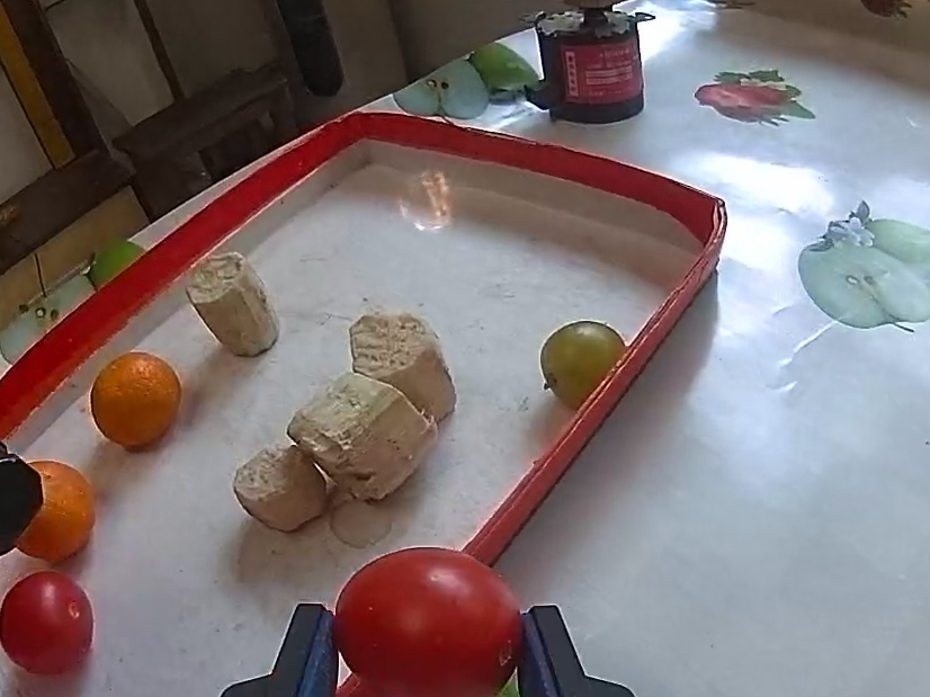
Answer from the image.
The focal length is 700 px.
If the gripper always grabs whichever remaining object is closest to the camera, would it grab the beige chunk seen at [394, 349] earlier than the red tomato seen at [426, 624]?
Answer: no
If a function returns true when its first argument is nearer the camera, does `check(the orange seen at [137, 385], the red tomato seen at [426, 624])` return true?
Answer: no
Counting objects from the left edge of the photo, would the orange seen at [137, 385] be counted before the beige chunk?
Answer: yes
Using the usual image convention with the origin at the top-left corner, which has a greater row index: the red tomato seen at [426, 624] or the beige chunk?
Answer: the red tomato
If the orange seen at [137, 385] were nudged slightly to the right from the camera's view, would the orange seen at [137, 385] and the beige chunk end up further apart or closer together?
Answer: closer together
